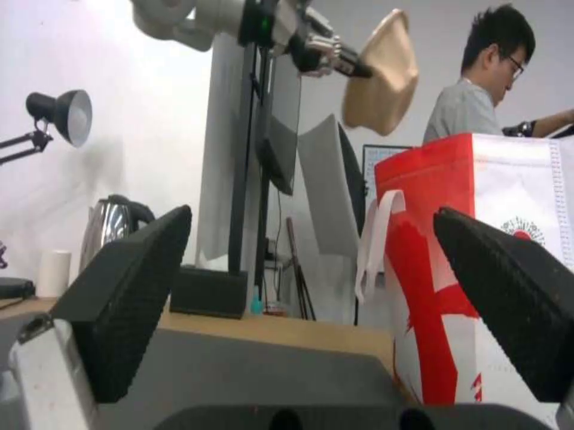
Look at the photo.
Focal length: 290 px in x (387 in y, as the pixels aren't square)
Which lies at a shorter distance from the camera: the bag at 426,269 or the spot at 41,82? The bag at 426,269
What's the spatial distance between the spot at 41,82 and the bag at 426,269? 1.299 m
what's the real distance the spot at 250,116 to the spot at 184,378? 0.798 m
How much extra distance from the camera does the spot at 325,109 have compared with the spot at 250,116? 2.086 m
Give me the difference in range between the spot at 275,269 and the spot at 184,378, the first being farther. 1.560 m
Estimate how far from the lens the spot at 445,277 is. 0.328 m
